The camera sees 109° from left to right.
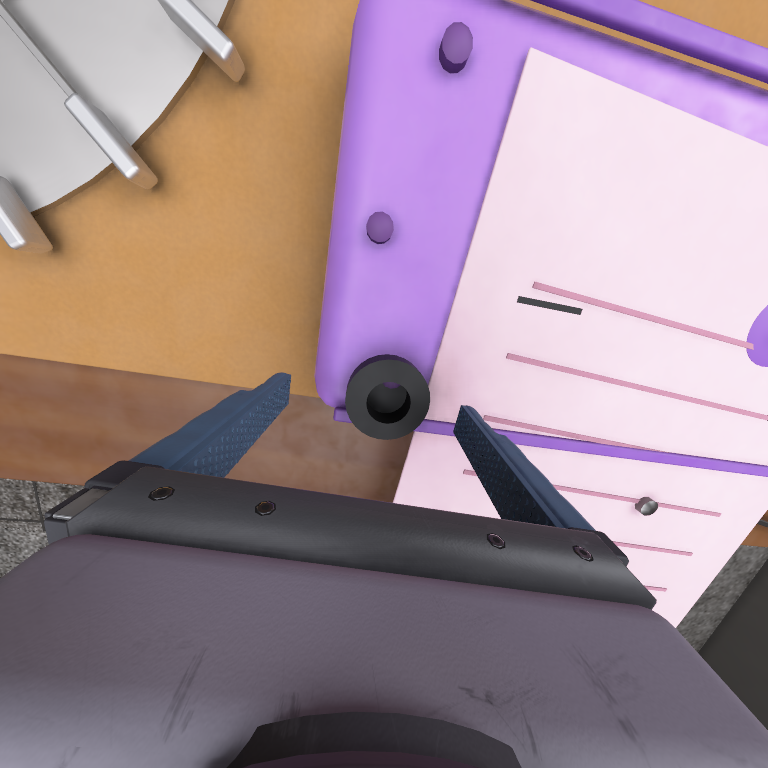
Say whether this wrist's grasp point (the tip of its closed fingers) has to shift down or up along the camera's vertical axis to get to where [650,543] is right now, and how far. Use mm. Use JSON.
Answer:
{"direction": "down", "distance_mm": 173}

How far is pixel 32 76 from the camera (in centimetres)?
21.5

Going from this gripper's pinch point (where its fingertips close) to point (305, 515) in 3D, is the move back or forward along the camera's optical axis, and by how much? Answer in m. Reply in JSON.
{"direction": "back", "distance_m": 0.142}

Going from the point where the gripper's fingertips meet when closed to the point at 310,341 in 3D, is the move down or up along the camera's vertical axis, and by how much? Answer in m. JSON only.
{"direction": "up", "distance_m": 0.062}

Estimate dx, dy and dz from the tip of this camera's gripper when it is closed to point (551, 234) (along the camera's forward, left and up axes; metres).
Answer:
(0.003, -0.137, 0.131)

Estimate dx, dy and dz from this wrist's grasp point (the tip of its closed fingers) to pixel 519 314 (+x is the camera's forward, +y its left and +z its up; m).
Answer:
(0.020, -0.120, 0.074)

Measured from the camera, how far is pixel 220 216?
258 mm

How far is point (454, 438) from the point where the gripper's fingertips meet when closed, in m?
0.097

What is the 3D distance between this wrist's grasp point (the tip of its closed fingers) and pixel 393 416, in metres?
0.034

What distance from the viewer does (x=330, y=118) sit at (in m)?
0.242

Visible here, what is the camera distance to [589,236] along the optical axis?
0.699ft

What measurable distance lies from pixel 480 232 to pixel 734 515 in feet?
1.460

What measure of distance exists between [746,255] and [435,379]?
278 mm

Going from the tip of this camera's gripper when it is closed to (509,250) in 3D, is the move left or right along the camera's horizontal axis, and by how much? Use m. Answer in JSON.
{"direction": "right", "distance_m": 0.105}

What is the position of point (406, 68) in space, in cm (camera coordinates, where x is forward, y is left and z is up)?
(17.8, -1.5, 20.7)

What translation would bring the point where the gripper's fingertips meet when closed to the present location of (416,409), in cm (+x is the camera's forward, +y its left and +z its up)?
(1.6, -3.3, -0.6)

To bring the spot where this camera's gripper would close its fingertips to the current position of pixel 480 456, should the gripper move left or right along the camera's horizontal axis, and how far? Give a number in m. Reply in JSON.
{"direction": "right", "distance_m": 0.064}

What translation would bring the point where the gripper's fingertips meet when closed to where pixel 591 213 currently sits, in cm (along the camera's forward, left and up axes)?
(0.1, -16.6, 14.6)

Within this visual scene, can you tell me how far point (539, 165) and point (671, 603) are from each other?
1.789ft

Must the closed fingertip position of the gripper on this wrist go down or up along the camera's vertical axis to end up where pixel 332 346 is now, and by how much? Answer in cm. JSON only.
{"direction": "up", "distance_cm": 4.7}
